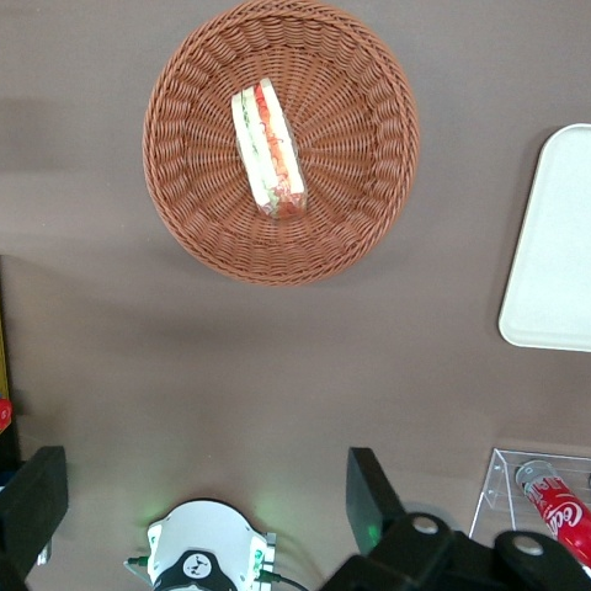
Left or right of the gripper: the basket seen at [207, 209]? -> left
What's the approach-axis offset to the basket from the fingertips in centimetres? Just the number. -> 43.2
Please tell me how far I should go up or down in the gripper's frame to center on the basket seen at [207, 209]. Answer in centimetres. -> up by 9.3
